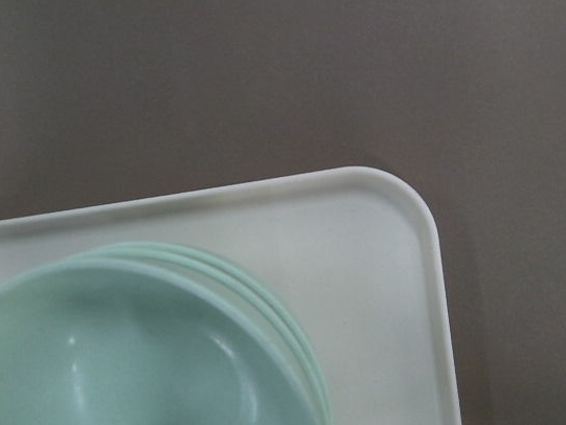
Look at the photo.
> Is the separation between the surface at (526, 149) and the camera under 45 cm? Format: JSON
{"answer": true}
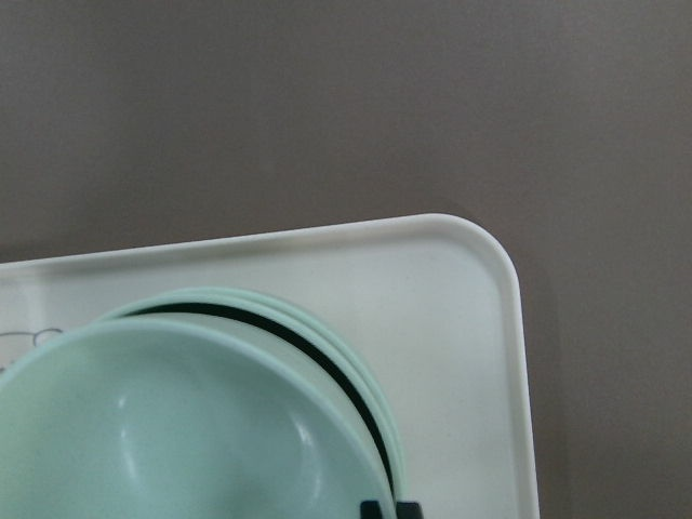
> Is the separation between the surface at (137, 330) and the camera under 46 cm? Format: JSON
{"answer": true}
